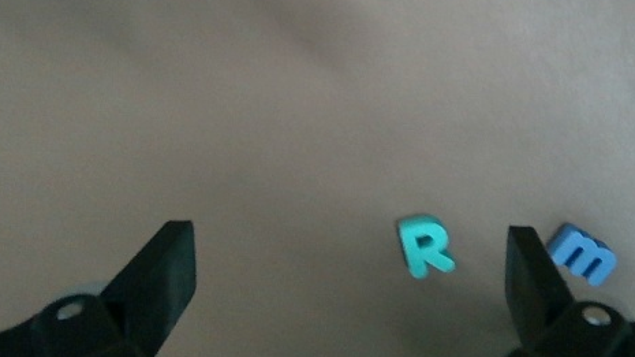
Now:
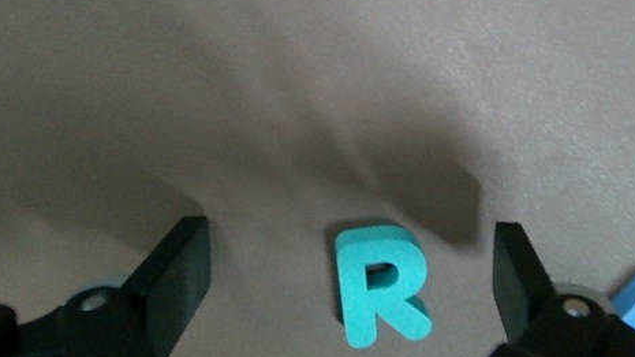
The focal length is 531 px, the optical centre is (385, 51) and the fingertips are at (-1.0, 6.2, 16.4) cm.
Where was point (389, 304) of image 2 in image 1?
[431, 255]
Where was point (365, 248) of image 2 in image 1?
[414, 228]
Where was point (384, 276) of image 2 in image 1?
[427, 242]
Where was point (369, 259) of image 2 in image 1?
[417, 234]
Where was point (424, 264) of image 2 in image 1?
[446, 235]
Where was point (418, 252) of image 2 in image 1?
[442, 229]
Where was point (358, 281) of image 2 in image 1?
[413, 245]
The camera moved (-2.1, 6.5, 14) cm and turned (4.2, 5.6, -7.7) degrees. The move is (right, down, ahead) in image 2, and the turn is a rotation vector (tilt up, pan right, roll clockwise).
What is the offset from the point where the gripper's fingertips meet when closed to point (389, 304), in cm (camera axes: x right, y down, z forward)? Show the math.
Same point in image 1: (431, 255)
Lens distortion: small
Without the rotation = (431, 255) rotated by (-4.2, -5.6, 7.7) degrees = (349, 302)
Parallax in x = 349 − 389 = -40 px
Pixels from centre = 349 − 385 = -36 px
Depth = (focal length × move right − pixels from centre × move ahead) / parallax = (531 × (-2.1) − (-36) × 14) / (-40) = (-1115.1 − (-504)) / (-40) = -611.1 / (-40) = 15.3 cm
Right of the camera = (x − centre x) × depth / focal length = (389 − 385) × 15.3 / 531 = 0.1 cm
Down from the camera = (y − centre y) × depth / focal length = (304 − 51) × 15.3 / 531 = 7.3 cm
Offset = (right, down, depth) − fingertips = (0.1, 7.3, 15.3) − (-1.0, 6.2, 16.4) = (1.1, 1.1, -1.1) cm
If I closed now, would that point be between the fingertips? maybe
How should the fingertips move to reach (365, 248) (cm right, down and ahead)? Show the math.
Same point in image 1: (414, 228)
Lens distortion: small
Without the rotation = (414, 228) rotated by (-4.2, -5.6, 7.7) degrees = (335, 272)
Parallax in x = 335 − 365 = -30 px
Pixels from centre = 335 − 385 = -50 px
Depth = (focal length × move right − pixels from centre × move ahead) / parallax = (531 × (-2.1) − (-50) × 14) / (-30) = (-1115.1 − (-700)) / (-30) = -415.1 / (-30) = 13.8 cm
Right of the camera = (x − centre x) × depth / focal length = (365 − 385) × 13.8 / 531 = -0.5 cm
Down from the camera = (y − centre y) × depth / focal length = (248 − 51) × 13.8 / 531 = 5.1 cm
Offset = (right, down, depth) − fingertips = (-0.5, 5.1, 13.8) − (-1.0, 6.2, 16.4) = (0.5, -1.1, -2.6) cm
If I closed now, would that point be between the fingertips? maybe
